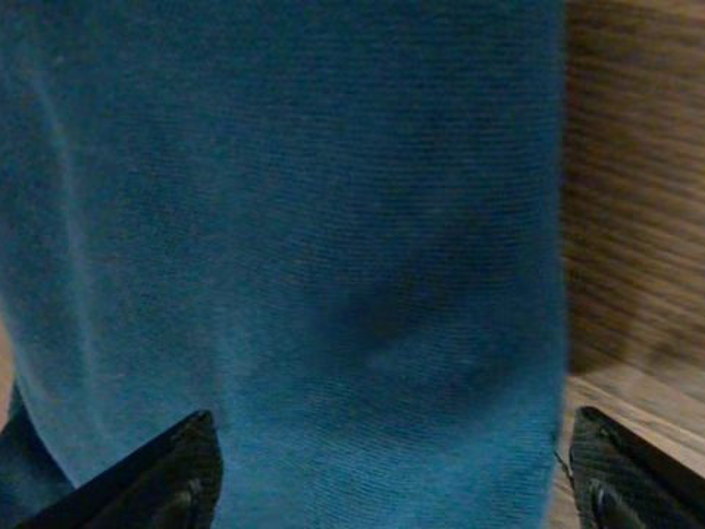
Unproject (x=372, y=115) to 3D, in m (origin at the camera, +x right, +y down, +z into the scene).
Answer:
(0.004, -0.027, 0.086)

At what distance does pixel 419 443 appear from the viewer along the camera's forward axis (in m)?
0.106

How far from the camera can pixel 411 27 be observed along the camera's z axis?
0.079 metres

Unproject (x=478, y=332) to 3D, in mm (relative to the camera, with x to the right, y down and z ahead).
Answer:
(26, 14, 96)

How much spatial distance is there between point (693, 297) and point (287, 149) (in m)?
0.086

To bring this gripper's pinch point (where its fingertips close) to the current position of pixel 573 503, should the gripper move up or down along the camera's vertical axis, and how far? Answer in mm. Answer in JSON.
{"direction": "down", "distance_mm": 24}

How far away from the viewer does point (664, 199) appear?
8.8 cm

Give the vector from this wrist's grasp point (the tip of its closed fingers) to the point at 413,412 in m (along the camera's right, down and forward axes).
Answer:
(0.005, -0.001, 0.010)

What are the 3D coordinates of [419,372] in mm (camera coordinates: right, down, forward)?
(15, 23, 102)

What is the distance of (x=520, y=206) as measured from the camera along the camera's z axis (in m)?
0.088

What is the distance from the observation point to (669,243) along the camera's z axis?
0.089 m

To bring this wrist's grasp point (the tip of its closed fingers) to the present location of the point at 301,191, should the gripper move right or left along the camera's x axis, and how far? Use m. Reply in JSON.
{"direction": "left", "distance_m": 0.019}

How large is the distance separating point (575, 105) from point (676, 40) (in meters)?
0.020

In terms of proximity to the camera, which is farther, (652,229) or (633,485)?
(652,229)

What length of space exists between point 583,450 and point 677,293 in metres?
0.037

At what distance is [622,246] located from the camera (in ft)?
0.307

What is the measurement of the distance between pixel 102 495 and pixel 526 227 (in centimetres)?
8.0

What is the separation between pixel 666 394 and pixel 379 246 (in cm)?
6.8

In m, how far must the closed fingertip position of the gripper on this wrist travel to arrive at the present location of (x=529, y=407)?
0.031

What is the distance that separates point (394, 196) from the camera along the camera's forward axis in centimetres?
9.0

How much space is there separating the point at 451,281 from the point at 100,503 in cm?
6.6

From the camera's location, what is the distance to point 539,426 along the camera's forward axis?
102 millimetres

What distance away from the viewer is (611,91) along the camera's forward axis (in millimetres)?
89

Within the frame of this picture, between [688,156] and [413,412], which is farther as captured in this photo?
[413,412]
